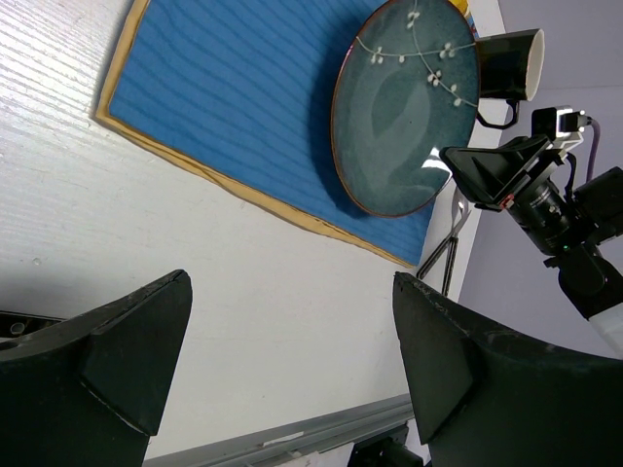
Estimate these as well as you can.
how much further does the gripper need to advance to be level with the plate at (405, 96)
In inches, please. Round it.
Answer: 10 in
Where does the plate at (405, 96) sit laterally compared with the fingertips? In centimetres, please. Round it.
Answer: 10 cm right
